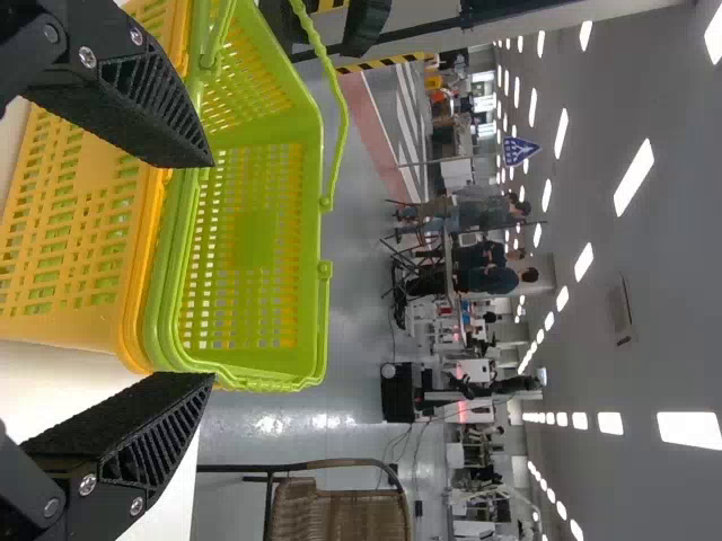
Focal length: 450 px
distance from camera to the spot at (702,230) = 3.344 meters
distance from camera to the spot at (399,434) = 5.049 meters
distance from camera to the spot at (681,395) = 3.850 meters
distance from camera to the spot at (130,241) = 0.287 meters
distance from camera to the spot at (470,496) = 7.615 meters
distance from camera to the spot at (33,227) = 0.353 meters
